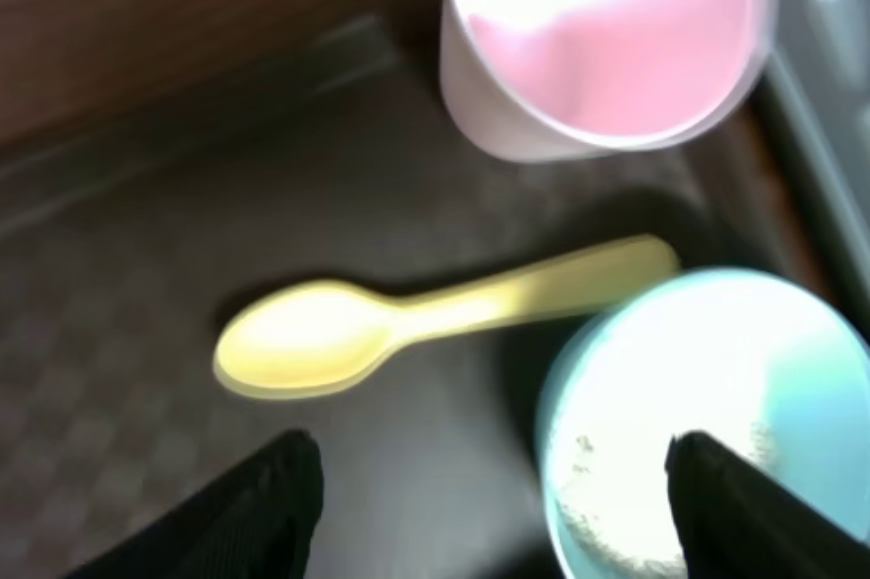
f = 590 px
Check the distance from my fingertips to the bowl at pixel (728,318). Use inches. Roughly is fine. Digits only.
5

